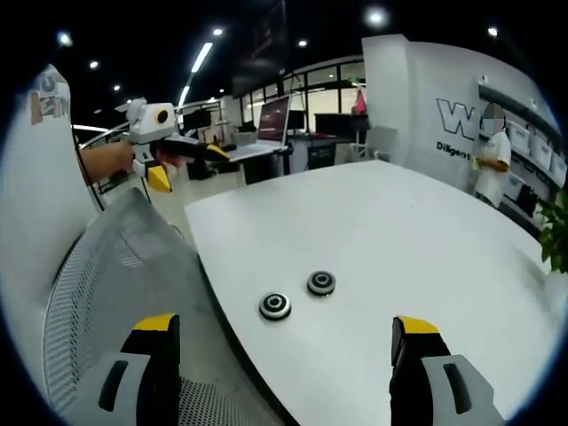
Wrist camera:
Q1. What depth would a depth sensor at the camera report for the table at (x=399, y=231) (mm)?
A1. 388 millimetres.

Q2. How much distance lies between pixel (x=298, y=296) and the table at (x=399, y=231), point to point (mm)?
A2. 295 millimetres.

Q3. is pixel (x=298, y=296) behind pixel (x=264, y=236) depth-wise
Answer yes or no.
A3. No.

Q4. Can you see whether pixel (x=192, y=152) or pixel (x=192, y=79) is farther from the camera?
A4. Pixel (x=192, y=79).

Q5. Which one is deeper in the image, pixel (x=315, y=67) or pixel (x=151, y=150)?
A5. Pixel (x=315, y=67).

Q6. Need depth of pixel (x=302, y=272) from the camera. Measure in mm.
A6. 305 millimetres.

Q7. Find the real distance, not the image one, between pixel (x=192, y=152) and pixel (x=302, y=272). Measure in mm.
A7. 276 millimetres.

